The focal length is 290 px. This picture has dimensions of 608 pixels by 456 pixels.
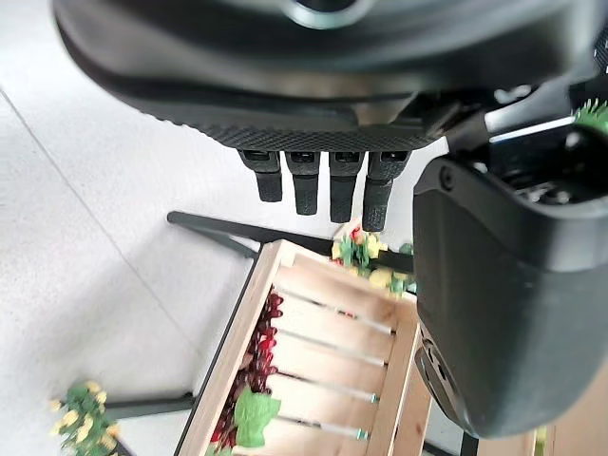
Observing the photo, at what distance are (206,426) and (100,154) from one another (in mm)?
536

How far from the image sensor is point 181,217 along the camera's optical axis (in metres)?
0.683

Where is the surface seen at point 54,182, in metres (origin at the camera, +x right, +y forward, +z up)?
(-0.475, 0.513, 0.099)

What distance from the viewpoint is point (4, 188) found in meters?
0.459

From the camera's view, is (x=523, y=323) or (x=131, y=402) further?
(x=131, y=402)

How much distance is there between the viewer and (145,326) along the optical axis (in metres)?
0.680

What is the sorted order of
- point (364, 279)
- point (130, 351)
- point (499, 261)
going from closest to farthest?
point (499, 261) → point (364, 279) → point (130, 351)

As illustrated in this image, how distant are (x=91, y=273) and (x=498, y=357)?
2.353 ft

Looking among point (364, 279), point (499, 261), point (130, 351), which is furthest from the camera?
point (130, 351)

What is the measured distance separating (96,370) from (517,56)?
2.645ft

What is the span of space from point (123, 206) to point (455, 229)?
712mm

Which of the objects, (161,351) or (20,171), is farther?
(161,351)

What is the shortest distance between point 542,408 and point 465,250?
4.4 cm

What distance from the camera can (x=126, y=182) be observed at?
0.612 meters

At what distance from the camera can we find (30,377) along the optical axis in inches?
19.96

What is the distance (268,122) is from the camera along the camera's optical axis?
0.061 metres

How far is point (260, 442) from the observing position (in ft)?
1.207

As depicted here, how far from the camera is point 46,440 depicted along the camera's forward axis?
0.526m

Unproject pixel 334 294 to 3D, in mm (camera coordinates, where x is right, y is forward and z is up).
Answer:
(27, 477, -95)

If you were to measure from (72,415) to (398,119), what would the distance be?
74.4 centimetres

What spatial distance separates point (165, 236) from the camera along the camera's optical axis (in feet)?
2.281

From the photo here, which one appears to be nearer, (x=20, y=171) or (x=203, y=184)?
(x=20, y=171)

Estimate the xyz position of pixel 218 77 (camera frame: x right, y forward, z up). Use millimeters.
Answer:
(-17, 49, 28)
